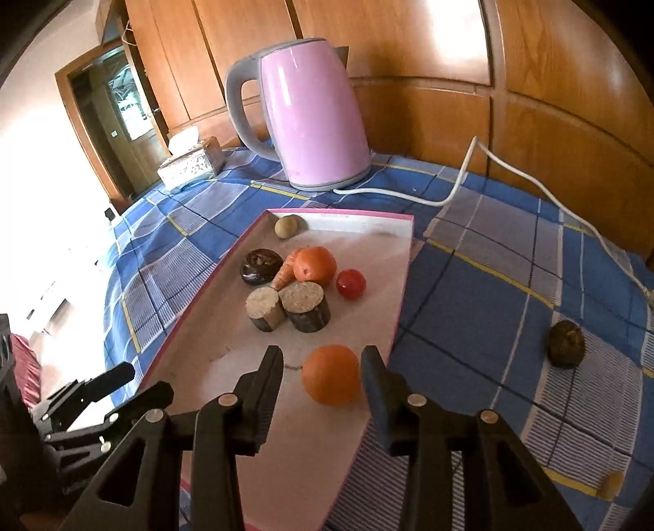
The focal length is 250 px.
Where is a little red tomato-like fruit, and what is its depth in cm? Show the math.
Position in the image: (351, 283)
Edge pixels: (350, 268), (350, 300)
Size in pixels = 300 - 268 = 32 px
Real size ≈ 2.7 cm
Depth = focal length × real size / size in pixels = 250 × 2.7 / 32 = 21.1 cm
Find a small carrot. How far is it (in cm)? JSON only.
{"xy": [285, 270], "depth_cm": 24.2}
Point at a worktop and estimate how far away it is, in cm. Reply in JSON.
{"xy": [469, 294], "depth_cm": 20.4}
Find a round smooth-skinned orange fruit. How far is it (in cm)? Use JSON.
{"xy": [332, 374], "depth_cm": 14.3}
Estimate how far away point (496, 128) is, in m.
0.266
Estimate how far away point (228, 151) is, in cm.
71.4
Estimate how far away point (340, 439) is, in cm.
14.6
